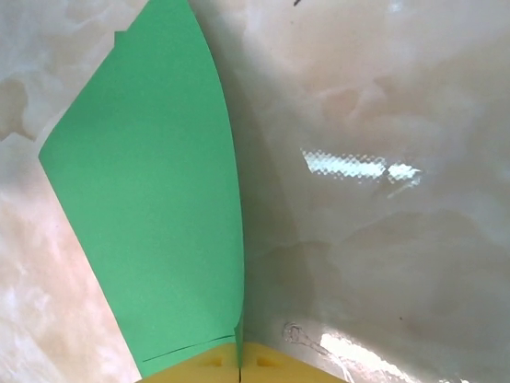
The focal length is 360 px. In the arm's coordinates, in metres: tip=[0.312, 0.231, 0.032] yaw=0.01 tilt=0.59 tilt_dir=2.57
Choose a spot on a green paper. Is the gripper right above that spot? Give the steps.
Green paper: pixel (138, 158)
Going straight down, the gripper lands at: (276, 329)
Offset right in the image ≈ -0.051 m
Offset up in the image ≈ 0.053 m
Image right, in the arm's axes = (cos(yaw), sin(yaw)) = (cos(0.01), sin(0.01)) = (1.000, 0.010)
Image up, in the arm's axes = (-sin(yaw), cos(yaw)) = (-0.010, 1.000)
Move = offset right × image right + offset up × image up = -0.051 × (1.000, 0.010) + 0.053 × (-0.010, 1.000) = (-0.052, 0.052) m
Target = tip + move = (0.312, 0.231) + (-0.052, 0.052) = (0.260, 0.283) m
Distance to move = √((-0.052)² + 0.052²) = 0.074 m
Lined up (within 0.02 m)? 0.074 ≥ 0.02, so no
